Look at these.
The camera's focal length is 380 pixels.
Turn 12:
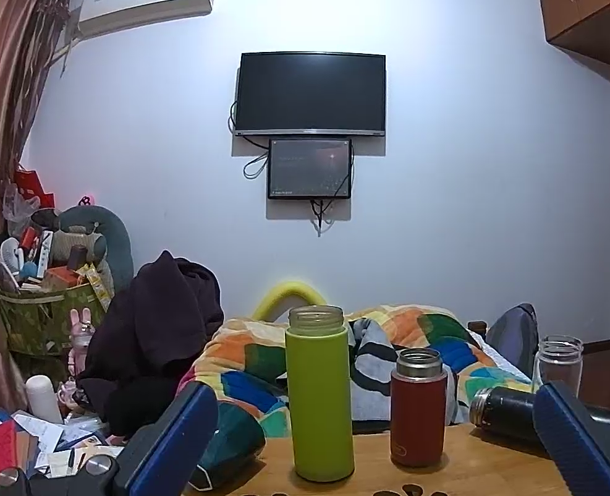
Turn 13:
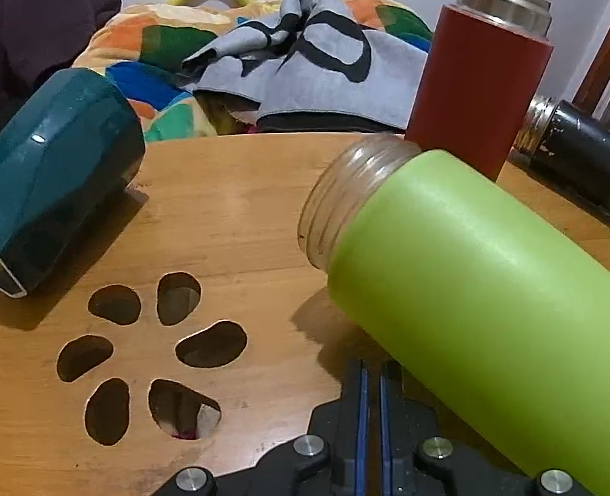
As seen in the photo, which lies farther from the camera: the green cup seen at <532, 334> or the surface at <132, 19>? The surface at <132, 19>
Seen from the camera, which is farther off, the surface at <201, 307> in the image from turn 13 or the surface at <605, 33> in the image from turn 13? The surface at <605, 33> in the image from turn 13
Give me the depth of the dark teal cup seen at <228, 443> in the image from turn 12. 0.35m
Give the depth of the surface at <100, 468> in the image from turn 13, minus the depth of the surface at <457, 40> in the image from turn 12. -1.73m
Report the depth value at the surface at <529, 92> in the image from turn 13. 0.16m
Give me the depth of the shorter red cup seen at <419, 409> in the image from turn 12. 0.35m
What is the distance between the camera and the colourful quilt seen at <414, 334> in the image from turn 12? 1.03m
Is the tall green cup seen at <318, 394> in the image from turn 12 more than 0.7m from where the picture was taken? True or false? False
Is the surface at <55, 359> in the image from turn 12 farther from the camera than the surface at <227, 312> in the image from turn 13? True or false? True
